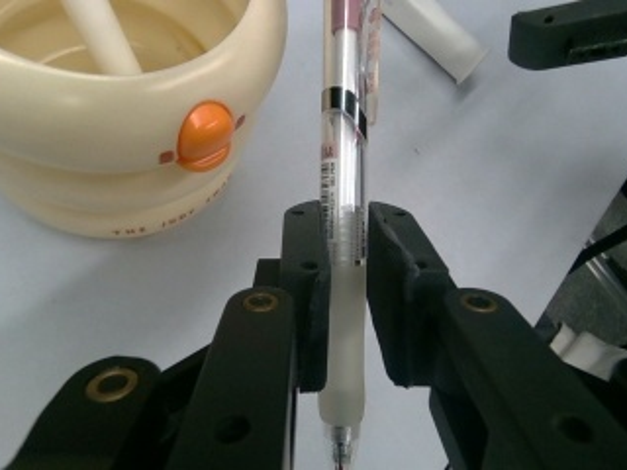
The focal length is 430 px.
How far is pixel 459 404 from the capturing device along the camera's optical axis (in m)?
0.070

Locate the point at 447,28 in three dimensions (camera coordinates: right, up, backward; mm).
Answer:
(80, 123, -250)

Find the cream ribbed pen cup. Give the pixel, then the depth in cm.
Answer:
(95, 147), 9.7 cm

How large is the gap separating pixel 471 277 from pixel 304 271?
183 mm

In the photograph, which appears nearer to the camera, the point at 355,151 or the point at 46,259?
the point at 355,151

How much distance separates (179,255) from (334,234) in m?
0.109

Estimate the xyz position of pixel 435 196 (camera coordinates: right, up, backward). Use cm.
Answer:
(7.0, 2.2, -24.1)

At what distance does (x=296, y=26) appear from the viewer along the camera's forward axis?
237 millimetres

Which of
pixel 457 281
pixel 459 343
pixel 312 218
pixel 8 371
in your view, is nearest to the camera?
pixel 459 343

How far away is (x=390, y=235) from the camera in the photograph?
0.280ft

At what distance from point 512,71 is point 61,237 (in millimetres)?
296

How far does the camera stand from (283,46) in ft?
0.401

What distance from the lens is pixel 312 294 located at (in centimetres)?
7.6

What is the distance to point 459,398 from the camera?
0.231 ft

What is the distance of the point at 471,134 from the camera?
26.5 cm

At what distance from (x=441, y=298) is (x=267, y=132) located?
158mm

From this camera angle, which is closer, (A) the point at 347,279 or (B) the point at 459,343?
(B) the point at 459,343

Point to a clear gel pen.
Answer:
(345,147)

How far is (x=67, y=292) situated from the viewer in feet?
0.534

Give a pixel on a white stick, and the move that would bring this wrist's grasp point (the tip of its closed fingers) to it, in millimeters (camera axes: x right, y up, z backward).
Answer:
(102,34), offset (-72, 65, -9)
